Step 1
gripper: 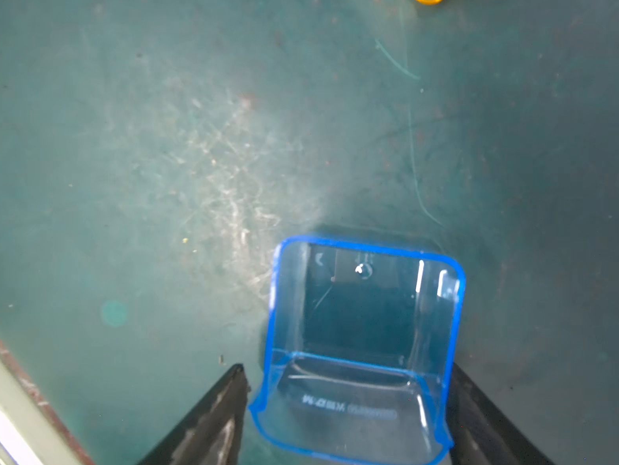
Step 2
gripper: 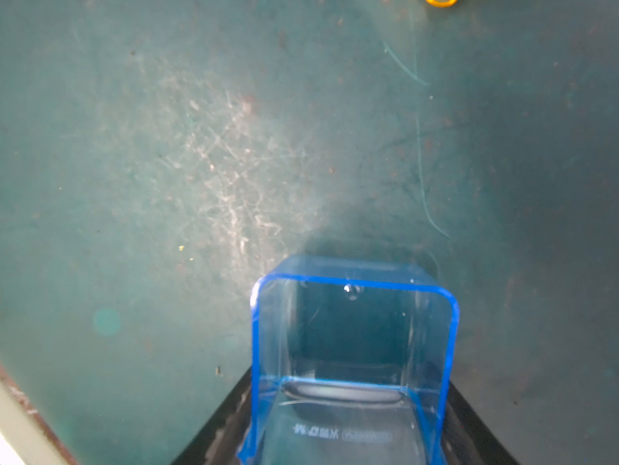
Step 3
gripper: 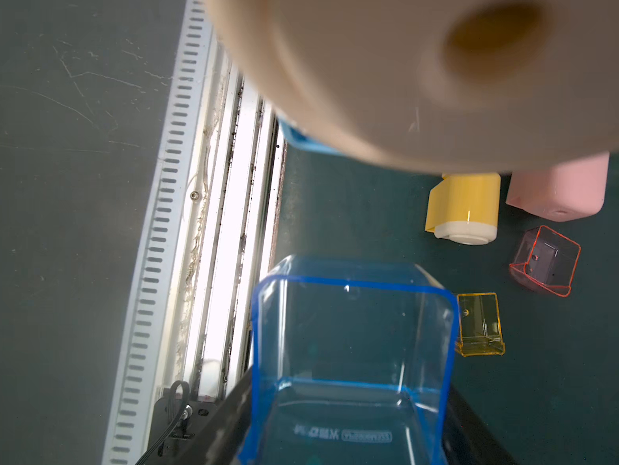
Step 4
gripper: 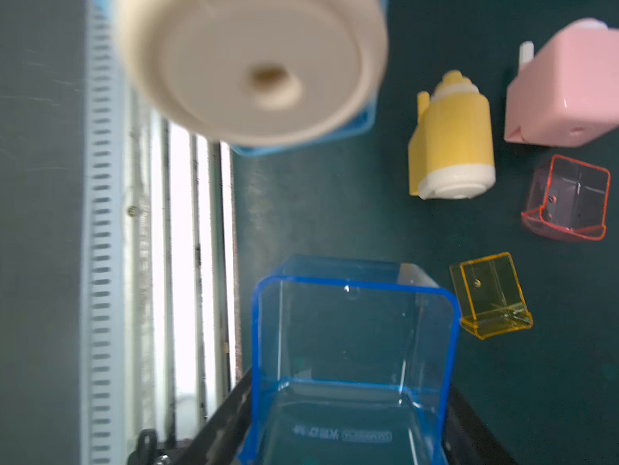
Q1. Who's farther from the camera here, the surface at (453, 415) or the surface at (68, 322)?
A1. Probably the surface at (68, 322).

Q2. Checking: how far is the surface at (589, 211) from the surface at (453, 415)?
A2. Approximately 29.0 centimetres.

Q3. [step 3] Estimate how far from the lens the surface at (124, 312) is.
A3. Somewhere near 32.5 centimetres.

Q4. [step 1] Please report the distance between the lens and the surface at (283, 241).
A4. It's 9.9 centimetres away.

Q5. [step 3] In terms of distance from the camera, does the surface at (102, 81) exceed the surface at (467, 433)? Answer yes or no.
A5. yes

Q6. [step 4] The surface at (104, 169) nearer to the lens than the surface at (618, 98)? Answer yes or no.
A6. no

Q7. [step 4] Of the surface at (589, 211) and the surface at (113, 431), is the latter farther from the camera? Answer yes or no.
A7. yes

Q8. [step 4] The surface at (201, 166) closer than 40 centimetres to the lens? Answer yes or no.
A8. yes

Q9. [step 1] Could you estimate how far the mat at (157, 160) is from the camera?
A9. Somewhere near 10.5 centimetres.

